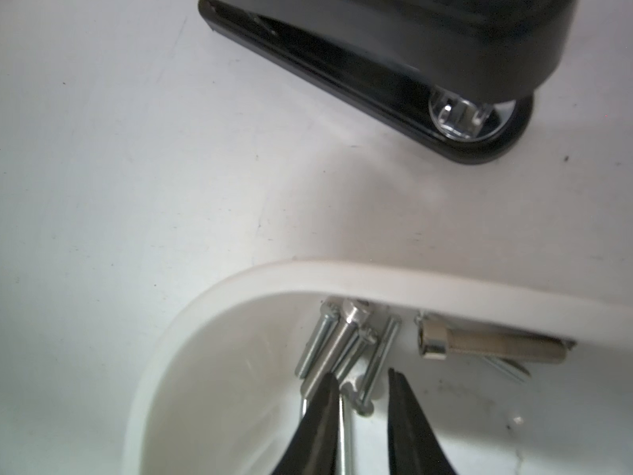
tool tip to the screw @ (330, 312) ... 28 millimeters
